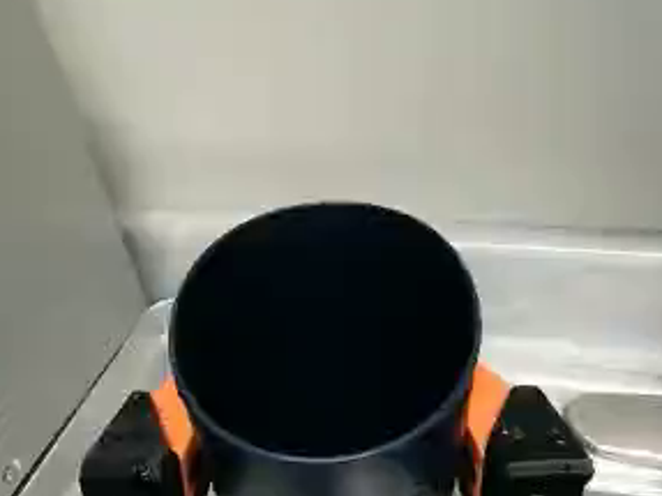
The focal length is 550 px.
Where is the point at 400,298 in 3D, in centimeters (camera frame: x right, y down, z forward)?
(1.9, 1.4, 15.3)

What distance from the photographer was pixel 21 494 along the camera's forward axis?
0.35 meters

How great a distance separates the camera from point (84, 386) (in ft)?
1.36

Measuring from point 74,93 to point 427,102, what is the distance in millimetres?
294

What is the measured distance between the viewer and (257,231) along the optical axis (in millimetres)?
144

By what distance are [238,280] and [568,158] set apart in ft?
1.07

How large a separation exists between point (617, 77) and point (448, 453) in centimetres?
33.4

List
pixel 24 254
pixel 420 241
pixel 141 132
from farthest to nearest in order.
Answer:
pixel 141 132, pixel 24 254, pixel 420 241

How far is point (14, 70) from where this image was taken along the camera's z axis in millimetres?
337

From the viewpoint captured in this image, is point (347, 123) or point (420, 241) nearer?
point (420, 241)

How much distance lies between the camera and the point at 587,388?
41.8 cm

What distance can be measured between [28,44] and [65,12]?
0.10m

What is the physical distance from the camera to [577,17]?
1.142 feet

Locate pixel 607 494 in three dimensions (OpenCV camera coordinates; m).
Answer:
(0.180, 0.161, 0.355)

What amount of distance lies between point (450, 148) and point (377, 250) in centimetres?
28.9

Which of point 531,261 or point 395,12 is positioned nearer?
point 395,12

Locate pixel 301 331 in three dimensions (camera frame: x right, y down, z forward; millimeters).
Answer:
(-9, 25, 166)

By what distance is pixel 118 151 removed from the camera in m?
0.49

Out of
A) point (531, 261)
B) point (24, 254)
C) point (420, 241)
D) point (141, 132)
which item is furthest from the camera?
point (141, 132)

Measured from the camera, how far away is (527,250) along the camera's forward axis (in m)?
0.42

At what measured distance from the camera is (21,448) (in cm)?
35.6

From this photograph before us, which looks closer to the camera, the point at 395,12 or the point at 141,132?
the point at 395,12
